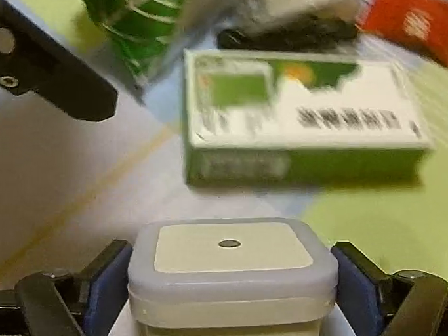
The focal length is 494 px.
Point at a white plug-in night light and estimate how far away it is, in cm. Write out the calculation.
Position in the image: (230, 287)
Endpoints: (128, 291), (337, 283)
Apparent size = sqrt((337 - 128)**2 + (291 - 283)**2) = 209 px
Actual size ~ 4.9 cm
Depth = focal length * actual size / apparent size = 494 * 4.9 / 209 = 11.6 cm
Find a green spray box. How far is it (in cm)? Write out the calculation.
Position in the image: (302, 116)
Endpoints: (307, 53), (307, 186)
Apparent size = 186 - 53 = 133 px
Actual size ~ 6.2 cm
Depth = focal length * actual size / apparent size = 494 * 6.2 / 133 = 23.0 cm
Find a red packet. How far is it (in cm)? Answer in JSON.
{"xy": [414, 18], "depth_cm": 28.1}
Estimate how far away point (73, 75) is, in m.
0.132
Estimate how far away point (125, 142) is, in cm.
22.3
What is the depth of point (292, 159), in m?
0.210
